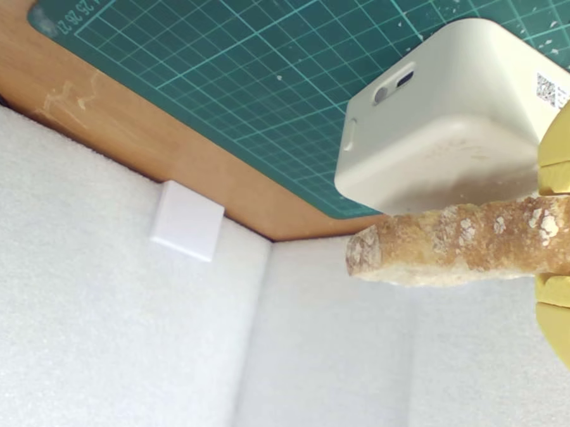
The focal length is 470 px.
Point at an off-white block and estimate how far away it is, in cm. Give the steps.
Position in the image: (189, 214)
Endpoints: (157, 209), (218, 232)
Apparent span = √((218 - 157)² + (232 - 209)²) = 65 px
Actual span ≈ 7.8 cm
Depth = focal length × actual span / apparent span = 470 × 7.8 / 65 = 56.4 cm
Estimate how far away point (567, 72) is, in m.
0.256
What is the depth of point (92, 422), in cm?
45.3
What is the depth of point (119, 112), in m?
0.405
